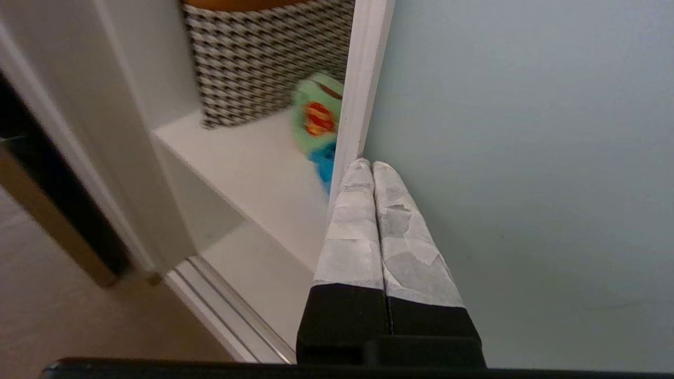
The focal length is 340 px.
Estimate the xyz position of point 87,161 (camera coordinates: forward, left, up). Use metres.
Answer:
(0.621, 0.470, 0.052)

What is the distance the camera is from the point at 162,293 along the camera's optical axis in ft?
3.213

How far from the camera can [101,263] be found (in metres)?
0.898

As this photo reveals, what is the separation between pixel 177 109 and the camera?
661 millimetres

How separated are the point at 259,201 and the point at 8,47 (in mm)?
409

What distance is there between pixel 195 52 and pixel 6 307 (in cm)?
93.3

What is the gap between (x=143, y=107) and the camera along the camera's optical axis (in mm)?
611

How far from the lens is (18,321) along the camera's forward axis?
0.885 m

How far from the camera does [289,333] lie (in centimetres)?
87.3

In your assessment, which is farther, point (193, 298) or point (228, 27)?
point (193, 298)

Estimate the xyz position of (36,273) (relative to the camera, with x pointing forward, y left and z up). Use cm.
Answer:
(97.0, 88.9, -24.8)

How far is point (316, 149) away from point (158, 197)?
439 mm

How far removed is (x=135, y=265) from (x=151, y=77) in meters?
0.673

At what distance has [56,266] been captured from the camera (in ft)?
3.249

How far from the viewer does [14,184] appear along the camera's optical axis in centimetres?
62.6

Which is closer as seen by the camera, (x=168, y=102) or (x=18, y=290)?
(x=168, y=102)

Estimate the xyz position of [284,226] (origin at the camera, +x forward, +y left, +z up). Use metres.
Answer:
(0.529, 0.087, -0.058)

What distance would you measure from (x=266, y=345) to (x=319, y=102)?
0.626 metres

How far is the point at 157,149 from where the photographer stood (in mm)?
689

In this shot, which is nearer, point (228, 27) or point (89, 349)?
point (228, 27)

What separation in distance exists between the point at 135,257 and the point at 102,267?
79 millimetres
